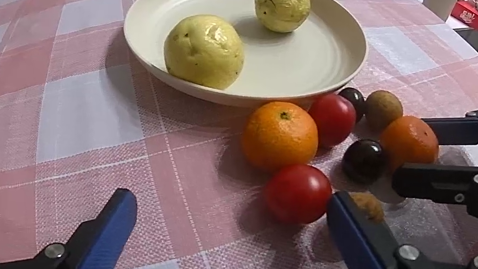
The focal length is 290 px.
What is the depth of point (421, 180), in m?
0.129
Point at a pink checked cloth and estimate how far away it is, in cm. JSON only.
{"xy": [53, 112], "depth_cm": 16.4}
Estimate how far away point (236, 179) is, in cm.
14.5
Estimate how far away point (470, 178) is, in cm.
11.3
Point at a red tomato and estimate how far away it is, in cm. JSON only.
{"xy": [298, 193], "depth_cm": 11.3}
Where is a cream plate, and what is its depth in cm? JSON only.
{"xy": [335, 67], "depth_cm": 20.9}
